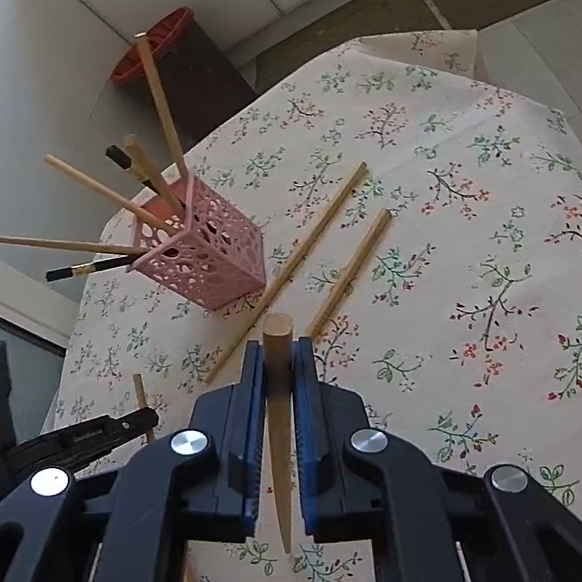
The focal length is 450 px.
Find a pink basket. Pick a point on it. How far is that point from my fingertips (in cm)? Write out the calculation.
Where the fingertips would meet: at (282, 370), depth: about 12.9 cm
Pink basket: at (211, 262), depth: about 36.9 cm
Forward = object depth - fingertip depth = 36.9 - 12.9 = 24.0 cm
Right of the fingertips: about -5.7 cm
Down from the fingertips: about -2.4 cm
Total distance = sqrt(forward^2 + right^2 + down^2) = sqrt(24.0^2 + (-5.7)^2 + (-2.4)^2) = 24.8 cm
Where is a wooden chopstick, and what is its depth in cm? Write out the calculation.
Location: (337, 200)
Opposite edges: (205, 382), (365, 163)
Apparent size = sqrt((365 - 205)^2 + (382 - 163)^2) = 271 px
True size: about 24.1 cm
Distance from the camera = focal length * true size / apparent size = 450 * 24.1 / 271 = 40.0 cm
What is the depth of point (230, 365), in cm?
37.7
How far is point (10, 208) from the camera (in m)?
0.71
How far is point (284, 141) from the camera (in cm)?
47.9
